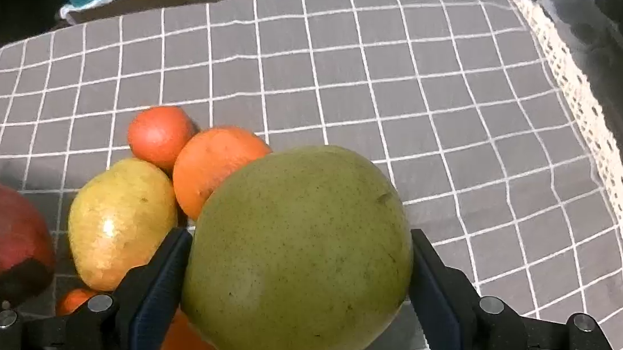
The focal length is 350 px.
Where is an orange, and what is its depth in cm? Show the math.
Pixel: (217, 150)
Opposite edges: (175, 195), (247, 130)
Apparent span = sqrt((247 - 175)^2 + (195 - 130)^2) = 97 px
Real span ≈ 5.4 cm
Depth = focal length * real span / apparent span = 350 * 5.4 / 97 = 19.5 cm
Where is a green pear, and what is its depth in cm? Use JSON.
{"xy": [299, 268], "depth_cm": 7.9}
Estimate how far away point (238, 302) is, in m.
0.08
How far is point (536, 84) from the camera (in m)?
0.24
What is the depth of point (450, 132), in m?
0.24
